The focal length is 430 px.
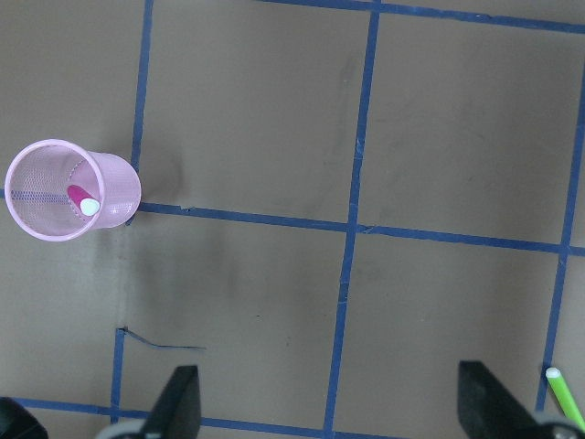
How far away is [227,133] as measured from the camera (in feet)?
1.533

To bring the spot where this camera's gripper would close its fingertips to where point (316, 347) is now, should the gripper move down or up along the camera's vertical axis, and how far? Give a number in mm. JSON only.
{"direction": "down", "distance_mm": 87}

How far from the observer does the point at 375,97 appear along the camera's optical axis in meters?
0.463

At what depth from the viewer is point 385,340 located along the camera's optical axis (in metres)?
0.482

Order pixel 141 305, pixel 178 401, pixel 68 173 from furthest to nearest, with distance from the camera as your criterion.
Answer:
1. pixel 141 305
2. pixel 68 173
3. pixel 178 401

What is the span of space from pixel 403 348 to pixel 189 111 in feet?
1.172

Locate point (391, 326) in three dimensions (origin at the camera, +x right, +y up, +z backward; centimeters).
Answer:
(11.0, -12.1, -48.1)

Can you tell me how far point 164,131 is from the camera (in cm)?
46.8

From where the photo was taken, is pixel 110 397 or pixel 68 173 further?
pixel 110 397

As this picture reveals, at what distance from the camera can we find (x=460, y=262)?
1.559ft

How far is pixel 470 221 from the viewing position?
472mm

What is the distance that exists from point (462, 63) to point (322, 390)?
39.4 centimetres

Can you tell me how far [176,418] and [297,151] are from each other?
0.375 metres

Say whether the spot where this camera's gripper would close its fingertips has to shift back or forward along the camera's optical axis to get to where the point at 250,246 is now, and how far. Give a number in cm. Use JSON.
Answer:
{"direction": "forward", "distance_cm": 31.6}

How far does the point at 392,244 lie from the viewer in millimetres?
474

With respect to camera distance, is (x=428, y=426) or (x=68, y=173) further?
(x=428, y=426)

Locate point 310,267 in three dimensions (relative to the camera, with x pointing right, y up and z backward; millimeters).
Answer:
(18, -54, -477)

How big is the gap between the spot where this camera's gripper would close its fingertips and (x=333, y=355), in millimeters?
339

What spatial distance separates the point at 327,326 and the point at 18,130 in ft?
1.335

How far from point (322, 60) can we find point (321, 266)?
8.87 inches

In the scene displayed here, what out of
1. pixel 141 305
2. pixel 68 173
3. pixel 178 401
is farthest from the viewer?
pixel 141 305

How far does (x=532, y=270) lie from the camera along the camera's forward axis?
0.475 meters

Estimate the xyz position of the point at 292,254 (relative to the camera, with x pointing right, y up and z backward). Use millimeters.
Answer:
(-2, -39, -476)

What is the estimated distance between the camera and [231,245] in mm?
476

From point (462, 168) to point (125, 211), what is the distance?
0.364 metres

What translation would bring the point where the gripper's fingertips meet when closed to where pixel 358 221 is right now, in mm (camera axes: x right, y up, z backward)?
(60, 55, -313)
